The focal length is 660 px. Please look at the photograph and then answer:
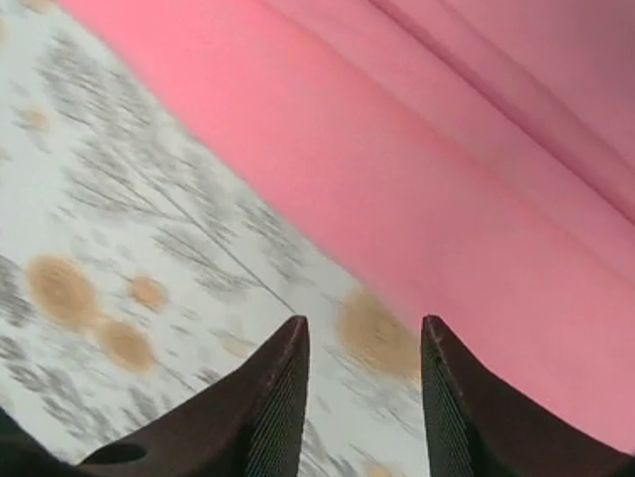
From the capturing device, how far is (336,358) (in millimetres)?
285

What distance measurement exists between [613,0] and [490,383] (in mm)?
137

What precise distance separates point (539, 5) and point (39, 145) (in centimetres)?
22.2

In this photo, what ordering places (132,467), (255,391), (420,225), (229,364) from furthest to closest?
1. (229,364)
2. (420,225)
3. (255,391)
4. (132,467)

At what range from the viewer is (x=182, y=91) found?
0.262 metres

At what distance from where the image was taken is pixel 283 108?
9.71 inches

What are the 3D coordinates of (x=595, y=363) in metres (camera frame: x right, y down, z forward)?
(0.103, 0.046, 0.237)

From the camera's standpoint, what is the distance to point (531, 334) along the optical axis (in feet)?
0.797

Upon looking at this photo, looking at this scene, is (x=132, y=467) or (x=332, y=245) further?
(x=332, y=245)

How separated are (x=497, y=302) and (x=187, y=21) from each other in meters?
0.155

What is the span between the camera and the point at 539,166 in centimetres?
21.7

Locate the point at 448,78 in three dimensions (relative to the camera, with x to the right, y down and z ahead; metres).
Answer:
(0.044, -0.053, 0.219)

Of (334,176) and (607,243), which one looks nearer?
(607,243)

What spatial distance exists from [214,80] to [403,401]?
0.152m

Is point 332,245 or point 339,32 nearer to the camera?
point 339,32

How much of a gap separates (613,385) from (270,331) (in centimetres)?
14.3

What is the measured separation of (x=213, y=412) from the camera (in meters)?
0.092

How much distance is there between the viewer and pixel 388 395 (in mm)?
281

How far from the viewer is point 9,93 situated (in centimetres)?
30.0

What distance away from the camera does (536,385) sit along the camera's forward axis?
25.1 cm

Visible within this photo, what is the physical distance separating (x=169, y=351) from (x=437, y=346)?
0.741 feet

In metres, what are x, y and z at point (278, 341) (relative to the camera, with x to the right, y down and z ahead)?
(-0.007, 0.020, 0.129)

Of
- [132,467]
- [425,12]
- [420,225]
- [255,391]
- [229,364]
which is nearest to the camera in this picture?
[132,467]
